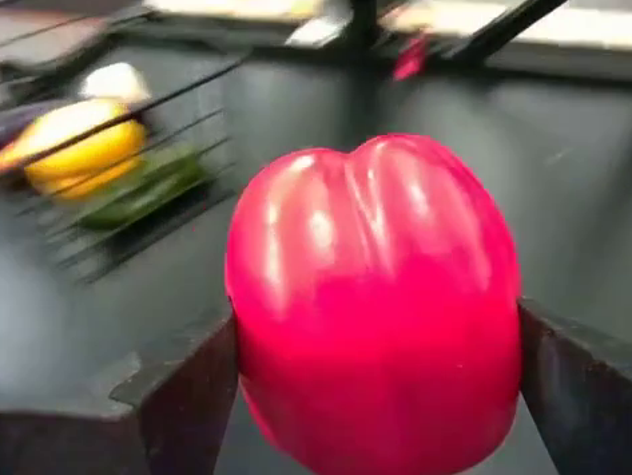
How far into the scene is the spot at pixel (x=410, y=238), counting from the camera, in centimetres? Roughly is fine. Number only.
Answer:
9
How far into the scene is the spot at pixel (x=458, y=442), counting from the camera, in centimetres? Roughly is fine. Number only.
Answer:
9
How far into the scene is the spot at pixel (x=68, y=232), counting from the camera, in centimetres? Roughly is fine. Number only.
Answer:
39
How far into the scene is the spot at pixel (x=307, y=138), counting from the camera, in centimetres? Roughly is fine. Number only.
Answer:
45
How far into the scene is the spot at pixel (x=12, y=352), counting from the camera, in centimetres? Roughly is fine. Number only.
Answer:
32
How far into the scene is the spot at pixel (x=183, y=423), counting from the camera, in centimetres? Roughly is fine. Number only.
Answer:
7
